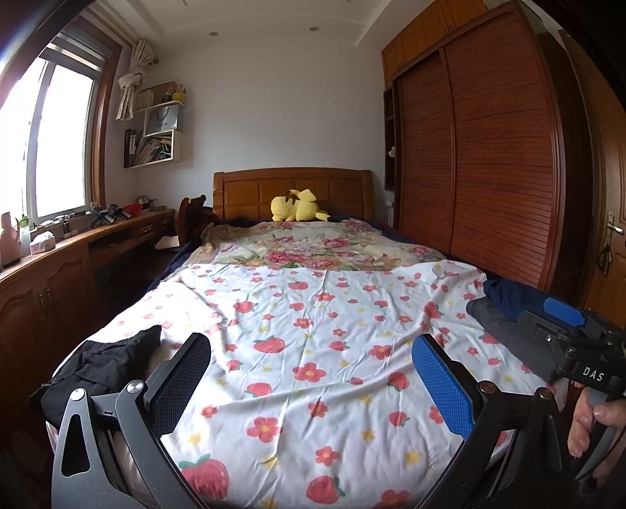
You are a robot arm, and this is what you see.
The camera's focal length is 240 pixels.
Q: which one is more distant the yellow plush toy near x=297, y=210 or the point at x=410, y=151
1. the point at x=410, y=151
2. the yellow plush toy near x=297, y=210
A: 2. the yellow plush toy near x=297, y=210
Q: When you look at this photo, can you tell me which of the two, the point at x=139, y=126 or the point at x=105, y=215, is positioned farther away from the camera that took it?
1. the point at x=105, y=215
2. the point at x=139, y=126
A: 2. the point at x=139, y=126
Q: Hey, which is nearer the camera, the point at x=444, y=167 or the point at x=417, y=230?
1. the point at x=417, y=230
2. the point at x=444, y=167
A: 2. the point at x=444, y=167
